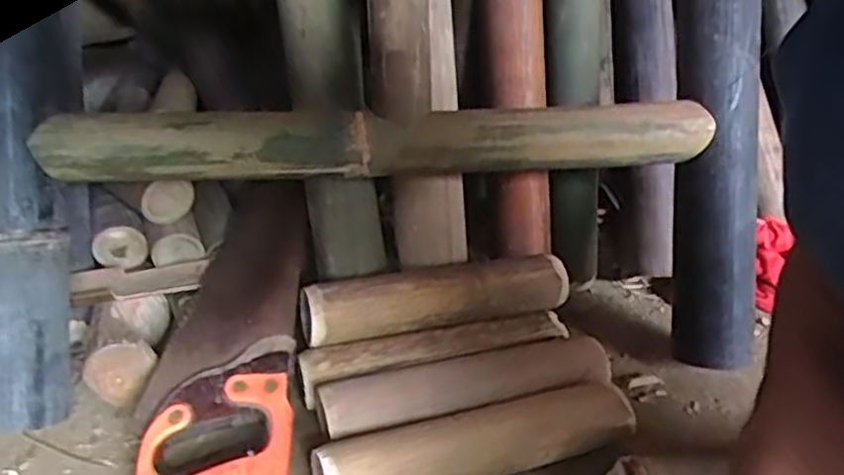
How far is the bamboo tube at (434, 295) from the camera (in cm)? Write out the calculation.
Opposite edges: (301, 318), (568, 275)
Physical size ≈ 26.4 cm
Size in the image = √((568 − 301)² + (318 − 275)²) = 270 px
Focal length ≈ 710 px
Depth = focal length × physical size / size in the image = 710 × 26.4 / 270 = 69.4 cm
